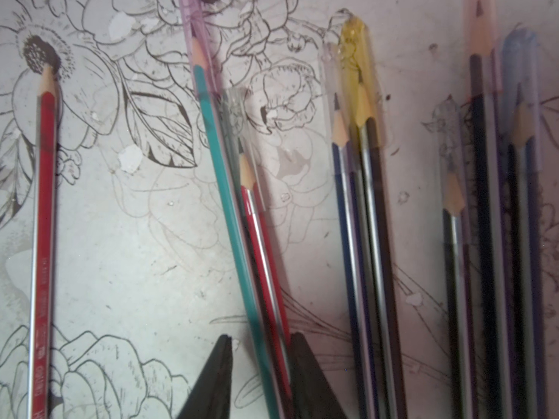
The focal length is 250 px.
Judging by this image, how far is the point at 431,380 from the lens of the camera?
0.103 metres

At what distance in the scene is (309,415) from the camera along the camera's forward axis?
0.065 m

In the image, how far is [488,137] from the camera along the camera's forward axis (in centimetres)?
9.5

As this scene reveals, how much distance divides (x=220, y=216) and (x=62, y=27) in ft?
0.373

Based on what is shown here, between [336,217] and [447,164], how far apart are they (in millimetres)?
45

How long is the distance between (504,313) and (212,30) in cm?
15.1

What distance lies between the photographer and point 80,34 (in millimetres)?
111

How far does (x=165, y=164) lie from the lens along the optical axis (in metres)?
0.109

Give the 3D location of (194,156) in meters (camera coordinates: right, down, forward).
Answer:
(-0.037, -0.021, 0.108)

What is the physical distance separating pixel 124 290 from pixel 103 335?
0.071ft

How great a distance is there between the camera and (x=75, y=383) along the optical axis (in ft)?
0.365

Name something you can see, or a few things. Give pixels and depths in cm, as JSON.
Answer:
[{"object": "teal pencil", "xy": [228, 202], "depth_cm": 10.2}, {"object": "pencils", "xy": [354, 226], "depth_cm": 9.9}]

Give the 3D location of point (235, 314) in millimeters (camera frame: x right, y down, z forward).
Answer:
(-19, 41, 107)

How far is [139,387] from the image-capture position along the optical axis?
0.109m

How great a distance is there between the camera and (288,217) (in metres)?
0.106
